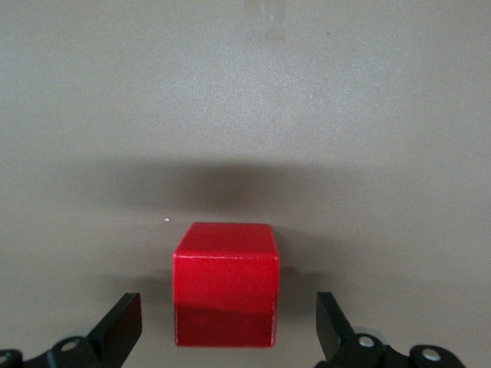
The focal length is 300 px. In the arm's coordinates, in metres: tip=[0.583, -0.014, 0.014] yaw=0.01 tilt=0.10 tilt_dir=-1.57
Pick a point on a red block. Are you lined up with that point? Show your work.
Red block: at (225, 284)
Going straight down, the gripper lands at: (229, 299)
Error right in the image ≈ 0.000 m
Error up in the image ≈ 0.022 m
Image right, in the arm's axes = (cos(yaw), sin(yaw)) = (cos(0.01), sin(0.01)) = (1.000, 0.010)
Image up, in the arm's axes = (-sin(yaw), cos(yaw)) = (-0.010, 1.000)
Move = error right × image right + error up × image up = 0.000 × (1.000, 0.010) + 0.022 × (-0.010, 1.000) = (0.000, 0.022) m
Goal = tip + move = (0.583, -0.014) + (0.000, 0.022) = (0.583, 0.008) m
Length of the move = √(0.000² + 0.022²) = 0.022 m
Lined up (within 0.02 m)? 0.022 ≥ 0.02, so no
